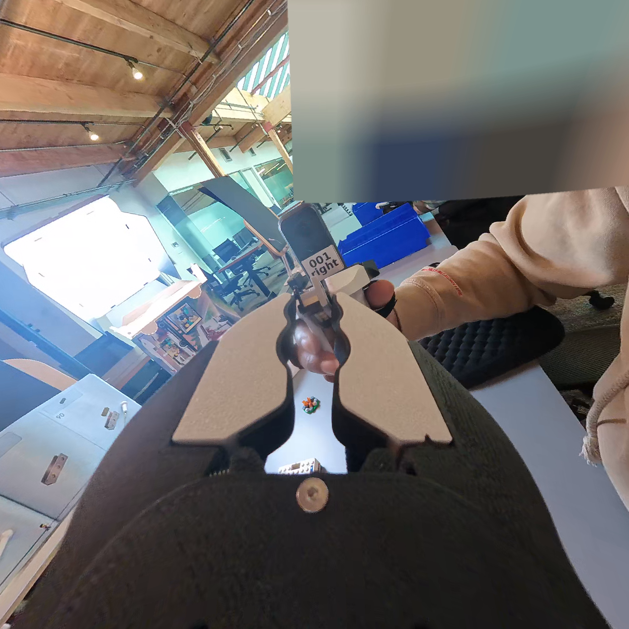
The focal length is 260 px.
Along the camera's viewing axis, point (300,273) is 125 cm out.
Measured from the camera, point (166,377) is 219 cm away.
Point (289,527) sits 5 cm from the camera.
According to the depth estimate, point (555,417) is 27 cm from the camera.
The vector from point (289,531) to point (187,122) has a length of 634 cm.
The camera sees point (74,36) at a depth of 275 cm.
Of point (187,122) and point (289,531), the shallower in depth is point (289,531).
